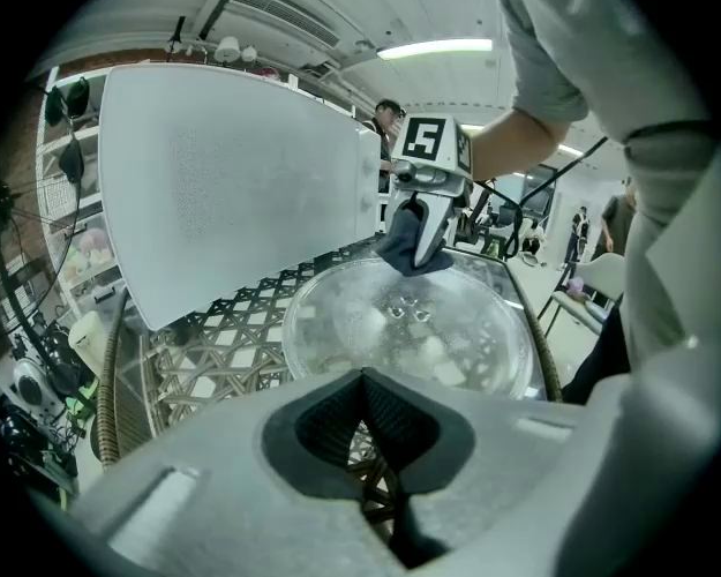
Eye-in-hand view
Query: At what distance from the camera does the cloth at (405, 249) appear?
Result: 21.5 centimetres
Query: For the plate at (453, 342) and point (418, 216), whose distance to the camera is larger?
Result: point (418, 216)
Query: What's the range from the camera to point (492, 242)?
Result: 100.3 centimetres
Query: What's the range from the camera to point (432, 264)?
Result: 24.0 centimetres
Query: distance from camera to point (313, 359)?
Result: 13.9 centimetres
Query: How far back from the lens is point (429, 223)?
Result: 20.9 centimetres
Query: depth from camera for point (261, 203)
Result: 17.8 centimetres
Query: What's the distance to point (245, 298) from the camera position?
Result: 22.1 centimetres
